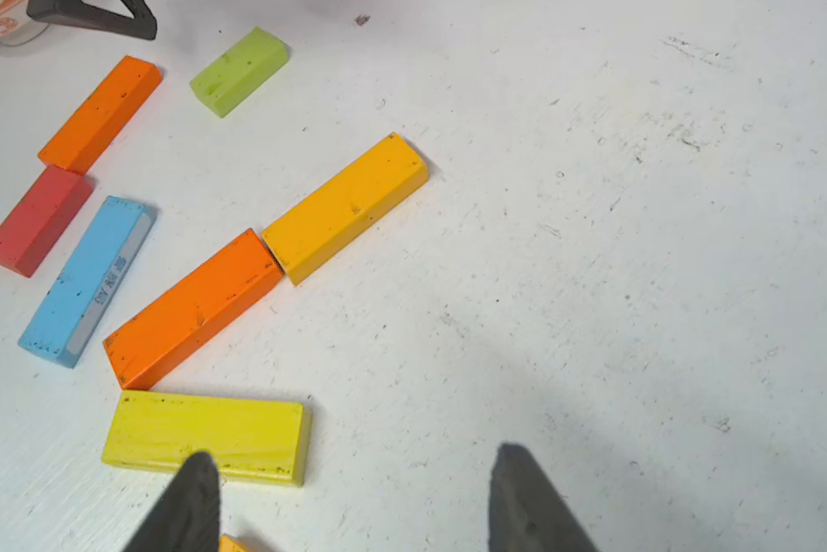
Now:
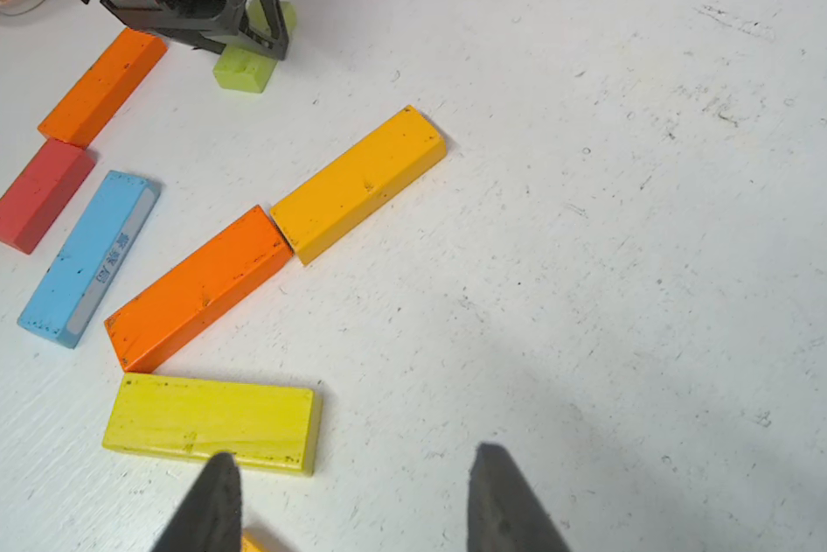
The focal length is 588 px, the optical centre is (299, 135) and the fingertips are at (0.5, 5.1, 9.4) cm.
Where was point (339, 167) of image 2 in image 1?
[327, 191]
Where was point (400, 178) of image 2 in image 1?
[385, 202]
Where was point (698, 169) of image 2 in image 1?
[664, 191]
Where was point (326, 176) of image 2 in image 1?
[315, 200]
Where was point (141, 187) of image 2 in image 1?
[138, 212]
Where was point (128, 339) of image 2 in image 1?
[126, 358]
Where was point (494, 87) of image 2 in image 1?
[474, 114]
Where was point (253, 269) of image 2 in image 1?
[246, 289]
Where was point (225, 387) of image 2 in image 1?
[220, 402]
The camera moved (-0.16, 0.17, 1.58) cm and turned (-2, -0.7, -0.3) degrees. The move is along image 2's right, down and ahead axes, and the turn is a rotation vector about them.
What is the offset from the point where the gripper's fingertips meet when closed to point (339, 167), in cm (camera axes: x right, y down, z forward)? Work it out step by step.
Match in image 1: (327, 191)
Lens distortion: small
With the camera's turn undone = (327, 191) rotated by (2, 0.7, 0.3) degrees = (334, 171)
Parallax in x = 334 - 339 = -5 px, too small to triangulate
Depth ≈ 28.5 cm
Right of the camera ≈ 1.9 cm
Down from the camera ≈ 1.4 cm
From the fingertips = (right, down, depth) - fingertips = (1.9, 1.4, 28.5) - (0.5, 5.1, 9.4) = (1.4, -3.7, 19.1) cm
If I closed now, would that point be between the fingertips? no
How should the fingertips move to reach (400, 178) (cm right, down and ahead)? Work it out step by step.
Match in image 1: (385, 202)
Lens distortion: small
With the camera's turn undone = (385, 202) rotated by (2, 0.7, 0.3) degrees = (392, 182)
Parallax in x = 392 - 400 = -8 px, too small to triangulate
Depth ≈ 28.0 cm
Right of the camera = (x - centre x) · depth / focal length = (400 - 299) · 28.0 / 588 = 4.8 cm
Down from the camera = (y - centre y) · depth / focal length = (178 - 135) · 28.0 / 588 = 2.0 cm
From the fingertips = (right, down, depth) - fingertips = (4.8, 2.0, 28.0) - (0.5, 5.1, 9.4) = (4.3, -3.1, 18.6) cm
If I closed now, would that point be between the fingertips? no
